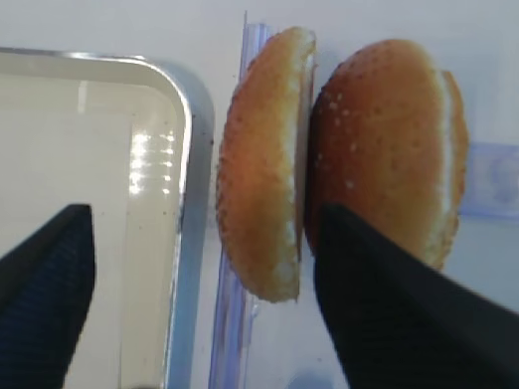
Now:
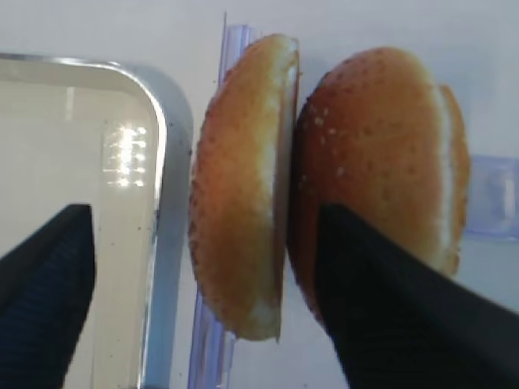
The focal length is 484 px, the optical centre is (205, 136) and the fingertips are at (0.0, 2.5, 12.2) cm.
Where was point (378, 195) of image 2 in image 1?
[386, 165]
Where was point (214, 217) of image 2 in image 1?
[241, 187]
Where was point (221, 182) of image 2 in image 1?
[247, 155]
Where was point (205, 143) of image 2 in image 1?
[232, 124]
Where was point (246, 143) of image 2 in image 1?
[270, 120]
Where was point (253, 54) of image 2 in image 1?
[274, 44]
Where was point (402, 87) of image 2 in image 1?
[407, 72]
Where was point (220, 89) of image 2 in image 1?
[244, 77]
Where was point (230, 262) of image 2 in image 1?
[256, 224]
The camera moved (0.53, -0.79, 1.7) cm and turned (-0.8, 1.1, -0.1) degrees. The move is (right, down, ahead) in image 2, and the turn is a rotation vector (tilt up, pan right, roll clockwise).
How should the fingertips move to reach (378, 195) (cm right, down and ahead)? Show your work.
In image 1: (386, 165)
Lens distortion: small
Corrected for the turn = (386, 165) rotated by (0.8, -1.1, 0.1) degrees = (375, 158)
Parallax in y = 158 - 195 = -37 px
Pixels from centre = 158 - 136 = 22 px
Depth = (focal length · move down - pixels from centre · move ahead) / parallax = (484 · (-0.79) - 22 · 1.7) / (-37) = (-382.36 - 37.4) / (-37) = -419.76 / (-37) = 11.3 cm
Right of the camera = (x - centre x) · depth / focal length = (378 - 205) · 11.3 / 484 = 4.0 cm
Down from the camera = (y - centre y) · depth / focal length = (195 - 136) · 11.3 / 484 = 1.4 cm
Offset = (right, down, depth) - fingertips = (4.0, 1.4, 11.3) - (0.0, 2.5, 12.2) = (4.0, -1.1, -0.9) cm
Between the fingers? maybe
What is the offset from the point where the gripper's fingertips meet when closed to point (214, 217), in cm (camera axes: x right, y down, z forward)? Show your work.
In image 1: (241, 187)
Lens distortion: small
Corrected for the turn = (241, 187) rotated by (0.8, -1.1, 0.1) degrees = (232, 180)
Parallax in y = 180 - 217 = -37 px
Pixels from centre = 180 - 136 = 44 px
Depth = (focal length · move down - pixels from centre · move ahead) / parallax = (484 · (-0.79) - 44 · 1.7) / (-37) = (-382.36 - 74.8) / (-37) = -457.16 / (-37) = 12.4 cm
Right of the camera = (x - centre x) · depth / focal length = (214 - 205) · 12.4 / 484 = 0.2 cm
Down from the camera = (y - centre y) · depth / focal length = (217 - 136) · 12.4 / 484 = 2.1 cm
Offset = (right, down, depth) - fingertips = (0.2, 2.1, 12.4) - (0.0, 2.5, 12.2) = (0.2, -0.4, 0.2) cm
Between the fingers? yes
